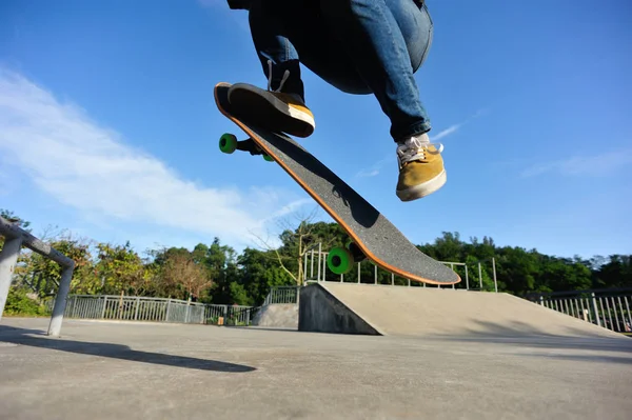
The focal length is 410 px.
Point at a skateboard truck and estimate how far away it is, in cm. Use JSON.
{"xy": [240, 145], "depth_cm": 125.5}
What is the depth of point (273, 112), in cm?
109.4
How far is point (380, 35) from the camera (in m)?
0.89
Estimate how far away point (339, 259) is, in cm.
98.7
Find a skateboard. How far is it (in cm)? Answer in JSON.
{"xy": [337, 204], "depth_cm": 97.1}
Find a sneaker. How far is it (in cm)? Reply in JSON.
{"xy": [273, 107], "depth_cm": 107.8}
